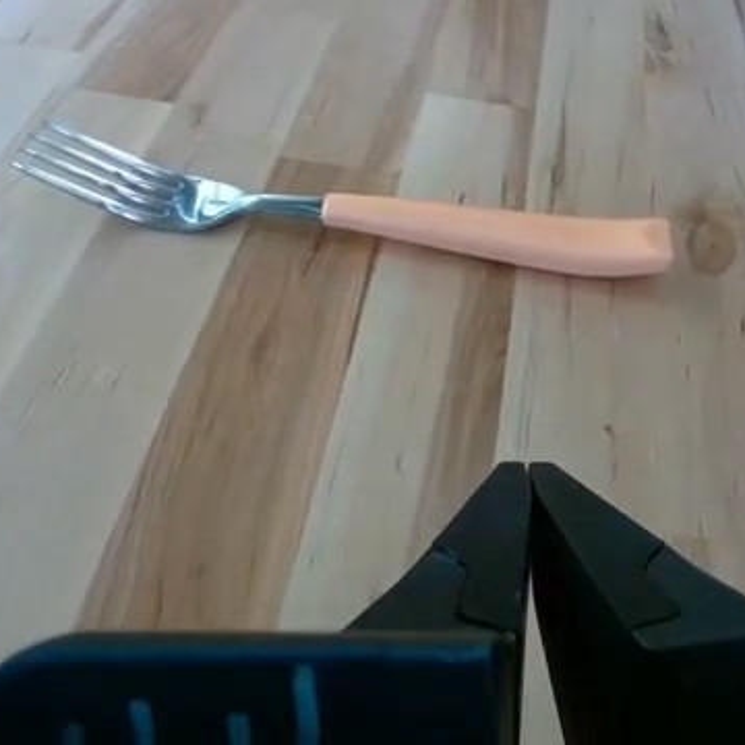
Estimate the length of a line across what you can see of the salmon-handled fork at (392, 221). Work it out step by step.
True span ≈ 22.0 cm
Opposite edges: (13, 161), (667, 265)
Apparent span = √((667 - 13)² + (265 - 161)²) = 662 px
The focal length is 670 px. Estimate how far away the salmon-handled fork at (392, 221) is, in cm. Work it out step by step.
Distance from the camera = focal length · true span / apparent span = 670 · 22.0 / 662 = 22.3 cm
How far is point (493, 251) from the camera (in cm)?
21.4
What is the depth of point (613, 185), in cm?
24.4
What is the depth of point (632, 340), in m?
0.206
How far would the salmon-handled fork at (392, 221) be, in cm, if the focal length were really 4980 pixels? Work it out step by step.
Distance from the camera = focal length · true span / apparent span = 4980 · 22.0 / 662 = 165.5 cm
